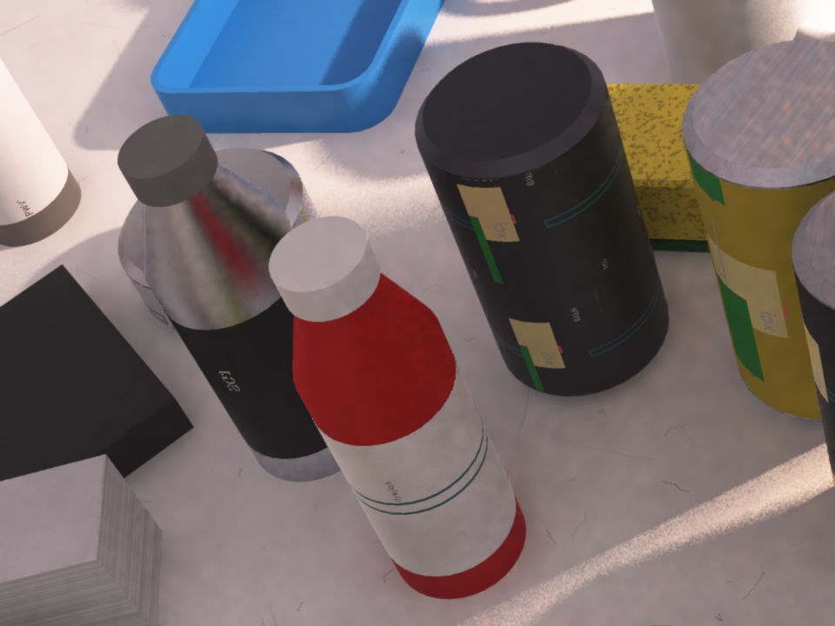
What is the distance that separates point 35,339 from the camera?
0.671 meters

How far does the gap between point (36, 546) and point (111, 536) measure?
0.085ft

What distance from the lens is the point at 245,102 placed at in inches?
29.14

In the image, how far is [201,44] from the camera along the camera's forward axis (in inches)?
31.55

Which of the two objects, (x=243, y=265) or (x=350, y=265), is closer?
(x=350, y=265)

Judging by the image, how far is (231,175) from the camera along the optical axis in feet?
1.736

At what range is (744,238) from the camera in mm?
488

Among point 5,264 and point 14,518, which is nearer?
point 14,518

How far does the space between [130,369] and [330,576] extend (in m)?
0.134

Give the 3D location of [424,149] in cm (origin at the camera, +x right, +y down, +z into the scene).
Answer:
(0.2, -5.4, 52.2)

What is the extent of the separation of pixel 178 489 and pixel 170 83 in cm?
24.5

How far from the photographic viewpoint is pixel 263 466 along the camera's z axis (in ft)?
1.991

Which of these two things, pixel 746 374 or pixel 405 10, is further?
pixel 405 10

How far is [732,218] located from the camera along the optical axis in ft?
1.591

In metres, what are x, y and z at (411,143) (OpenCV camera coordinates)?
(-0.003, -0.077, 0.715)

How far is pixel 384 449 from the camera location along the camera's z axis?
483 mm

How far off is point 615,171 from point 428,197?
0.173m
